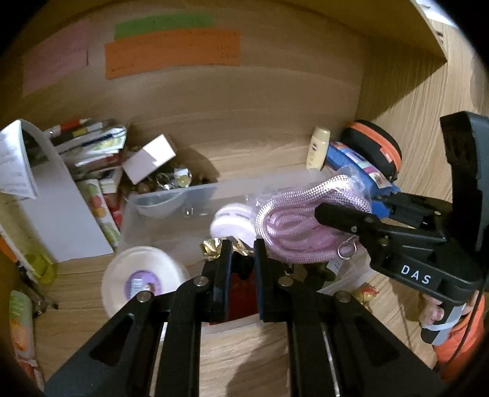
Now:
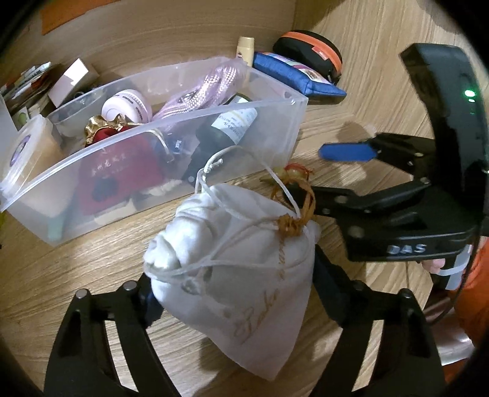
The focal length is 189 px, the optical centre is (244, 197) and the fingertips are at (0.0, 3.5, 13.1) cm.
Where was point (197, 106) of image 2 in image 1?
[315, 248]
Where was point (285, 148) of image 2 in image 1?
[364, 275]
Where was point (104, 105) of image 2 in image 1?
[215, 222]
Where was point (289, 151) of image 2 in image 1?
[365, 275]
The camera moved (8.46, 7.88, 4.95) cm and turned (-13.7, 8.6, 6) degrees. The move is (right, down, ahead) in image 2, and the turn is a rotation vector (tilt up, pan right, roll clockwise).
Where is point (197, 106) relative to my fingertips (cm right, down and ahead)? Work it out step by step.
In image 1: (315, 248)
Lens distortion: too large to triangulate
Estimated depth ~ 12.5 cm
Right of the camera ~ -3.5 cm
Down from the camera ~ -6.8 cm
From the fingertips = (right, down, depth) - fingertips = (-3.5, -6.8, 12.5) - (0.0, 3.5, 13.1) = (-3.5, -10.3, -0.6) cm
Would the fingertips close on that exact spot? no
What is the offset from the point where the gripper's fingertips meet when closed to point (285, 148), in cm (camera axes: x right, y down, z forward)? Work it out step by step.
In image 1: (364, 275)
Lens distortion: too large to triangulate
Estimated depth ~ 16.4 cm
Right of the camera ~ 3.7 cm
Down from the camera ~ -4.4 cm
From the fingertips = (right, down, depth) - fingertips = (3.7, -4.4, 16.4) - (0.0, 3.5, 13.1) = (3.7, -7.9, 3.3) cm
Would the fingertips close on that exact spot? no
